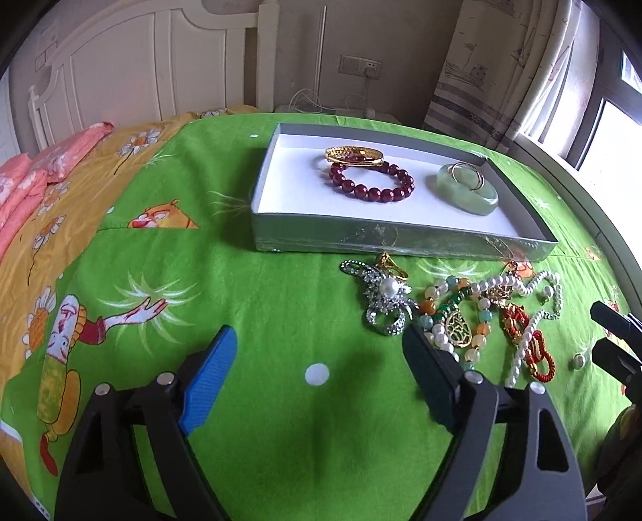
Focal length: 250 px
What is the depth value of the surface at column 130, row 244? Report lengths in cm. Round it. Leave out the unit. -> 16
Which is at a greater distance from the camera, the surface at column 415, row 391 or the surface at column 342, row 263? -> surface at column 342, row 263
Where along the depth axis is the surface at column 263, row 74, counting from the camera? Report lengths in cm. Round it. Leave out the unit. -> 74
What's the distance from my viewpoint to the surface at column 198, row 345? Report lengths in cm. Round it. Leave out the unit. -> 12
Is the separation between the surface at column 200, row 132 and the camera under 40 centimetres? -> Yes
